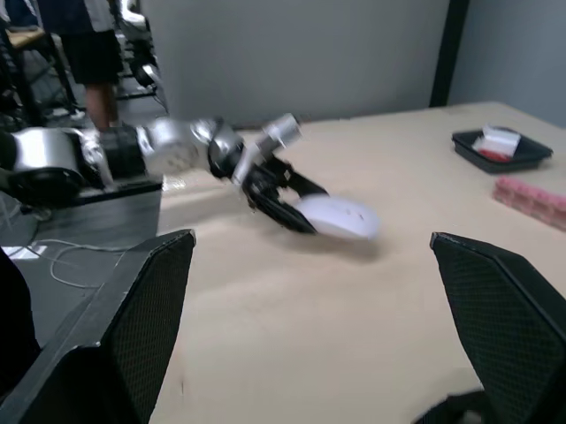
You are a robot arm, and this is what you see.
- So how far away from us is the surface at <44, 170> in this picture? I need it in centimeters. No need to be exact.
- Somewhere near 34 cm.
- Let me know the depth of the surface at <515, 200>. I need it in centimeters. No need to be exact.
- About 46 cm from the camera.
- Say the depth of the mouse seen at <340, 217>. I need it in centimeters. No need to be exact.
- Roughly 39 cm.
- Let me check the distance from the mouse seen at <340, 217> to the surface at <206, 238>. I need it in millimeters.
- Around 162 mm.
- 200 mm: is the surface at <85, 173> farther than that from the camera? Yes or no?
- yes
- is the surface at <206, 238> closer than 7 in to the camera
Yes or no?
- no
